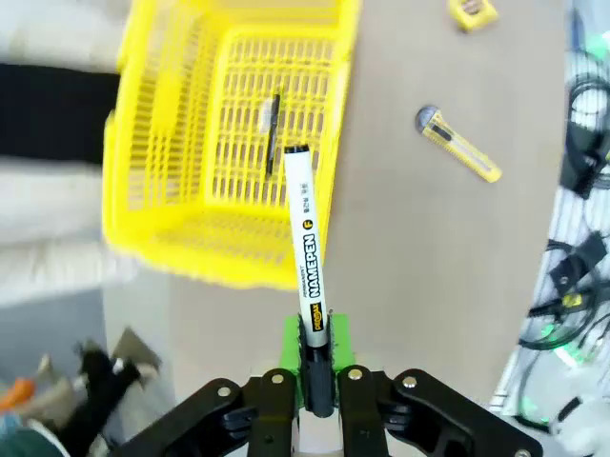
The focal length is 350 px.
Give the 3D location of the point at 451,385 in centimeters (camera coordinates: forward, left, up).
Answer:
(49.8, -24.6, -25.6)

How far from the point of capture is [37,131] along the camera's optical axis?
33.1 cm

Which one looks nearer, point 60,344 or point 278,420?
point 278,420

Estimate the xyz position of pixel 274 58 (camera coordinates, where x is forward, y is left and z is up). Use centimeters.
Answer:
(46.5, 4.4, 25.7)

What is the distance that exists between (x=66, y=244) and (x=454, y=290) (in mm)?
614

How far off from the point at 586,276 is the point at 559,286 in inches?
2.67

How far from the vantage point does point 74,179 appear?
417 mm

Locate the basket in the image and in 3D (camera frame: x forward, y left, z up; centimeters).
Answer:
(163, 143), at (41.4, 18.2, 11.5)

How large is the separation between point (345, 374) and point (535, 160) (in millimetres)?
473

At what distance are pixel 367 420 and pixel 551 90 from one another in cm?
53.7

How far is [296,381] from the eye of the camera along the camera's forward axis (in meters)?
0.107

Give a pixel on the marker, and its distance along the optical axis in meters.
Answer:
(307, 248), 0.126 meters

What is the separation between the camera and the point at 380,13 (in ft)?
1.397

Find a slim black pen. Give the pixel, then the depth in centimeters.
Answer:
(274,133), 47.7 centimeters

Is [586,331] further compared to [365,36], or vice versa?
[586,331]

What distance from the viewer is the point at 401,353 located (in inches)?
19.96

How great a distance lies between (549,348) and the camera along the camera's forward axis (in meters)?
0.563

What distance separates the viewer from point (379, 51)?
438 mm

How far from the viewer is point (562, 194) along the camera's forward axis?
535 mm

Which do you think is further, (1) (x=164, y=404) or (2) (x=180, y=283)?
(1) (x=164, y=404)
